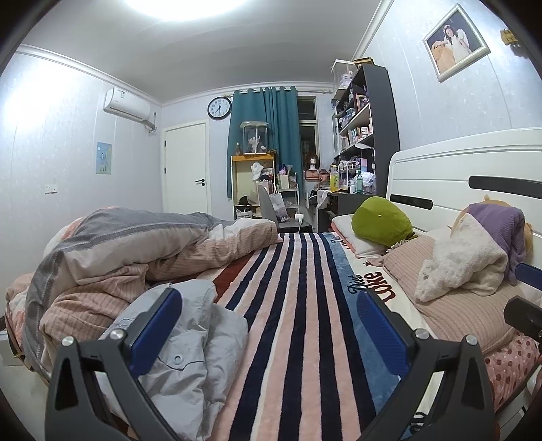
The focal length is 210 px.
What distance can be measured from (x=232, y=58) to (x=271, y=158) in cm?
160.9

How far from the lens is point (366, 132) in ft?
5.291

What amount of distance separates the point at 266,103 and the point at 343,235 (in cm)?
260.5

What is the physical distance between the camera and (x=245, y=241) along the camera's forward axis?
41.01 inches

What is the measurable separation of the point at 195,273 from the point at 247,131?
264.1cm

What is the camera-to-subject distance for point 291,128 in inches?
114.38

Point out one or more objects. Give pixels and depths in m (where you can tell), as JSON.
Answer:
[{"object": "quilt", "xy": [135, 248], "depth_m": 0.501}, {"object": "white throw", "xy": [463, 261]}, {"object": "purple knit", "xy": [501, 224]}, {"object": "grey garment", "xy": [189, 343], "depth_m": 0.302}, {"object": "headboard", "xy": [457, 170]}]

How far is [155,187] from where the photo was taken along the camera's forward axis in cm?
322.6

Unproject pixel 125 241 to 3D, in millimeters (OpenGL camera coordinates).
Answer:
(-393, -32, -468)

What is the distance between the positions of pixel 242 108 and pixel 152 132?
1.624 m

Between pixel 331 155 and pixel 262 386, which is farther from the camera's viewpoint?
pixel 331 155

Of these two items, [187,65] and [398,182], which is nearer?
[398,182]

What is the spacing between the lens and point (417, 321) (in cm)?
41.1

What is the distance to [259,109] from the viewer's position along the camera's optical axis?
2880mm

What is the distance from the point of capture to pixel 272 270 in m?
0.858

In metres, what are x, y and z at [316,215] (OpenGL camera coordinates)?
(0.640, 0.183, -2.774)

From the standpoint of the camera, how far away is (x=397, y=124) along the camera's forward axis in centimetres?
137.8
